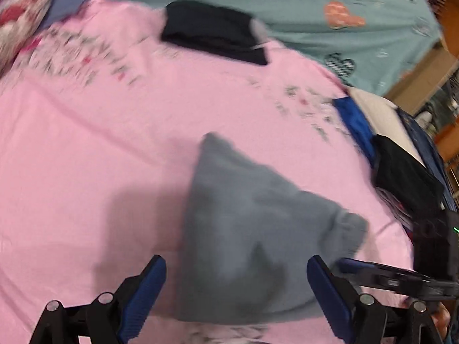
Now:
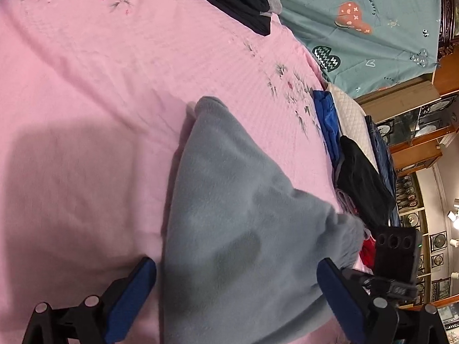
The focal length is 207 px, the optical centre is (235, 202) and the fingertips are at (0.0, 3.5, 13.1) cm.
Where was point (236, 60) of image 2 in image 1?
[241, 96]
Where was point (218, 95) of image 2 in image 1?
[225, 129]
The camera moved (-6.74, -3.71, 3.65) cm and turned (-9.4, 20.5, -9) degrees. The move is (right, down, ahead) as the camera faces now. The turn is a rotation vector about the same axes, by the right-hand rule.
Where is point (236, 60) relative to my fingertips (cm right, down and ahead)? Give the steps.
In image 1: (241, 96)
Lens distortion: significant, but it mostly cancels in the depth
Without the rotation = (241, 96) rotated by (9.4, -20.5, 9) degrees = (184, 39)
Parallax in x = 184 - 236 = -52 px
Pixels from centre = 184 - 235 = -51 px
Depth = (focal length × move right - pixels from centre × move ahead) / parallax = (207 × (-6.74) - (-51) × 3.65) / (-52) = (-1395.18 - (-186.15)) / (-52) = -1209.03 / (-52) = 23.3 cm
Right of the camera ≈ 0.1 cm
Down from the camera ≈ -19.2 cm
Offset = (right, down, depth) - fingertips = (0.1, -19.2, 23.3) - (0.0, 3.5, 13.1) = (0.1, -22.7, 10.2) cm
If I closed now, would that point be between the fingertips? no
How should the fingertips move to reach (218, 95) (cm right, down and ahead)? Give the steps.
In image 1: (225, 129)
Lens distortion: significant, but it mostly cancels in the depth
Without the rotation = (225, 129) rotated by (9.4, -20.5, 9) degrees = (159, 73)
Parallax in x = 159 - 218 = -59 px
Pixels from centre = 159 - 235 = -76 px
Depth = (focal length × move right - pixels from centre × move ahead) / parallax = (207 × (-6.74) - (-76) × 3.65) / (-59) = (-1395.18 - (-277.4)) / (-59) = -1117.78 / (-59) = 18.9 cm
Right of the camera ≈ -1.7 cm
Down from the camera ≈ -10.8 cm
Offset = (right, down, depth) - fingertips = (-1.7, -10.8, 18.9) - (0.0, 3.5, 13.1) = (-1.7, -14.3, 5.8) cm
If I closed now, would that point be between the fingertips? no
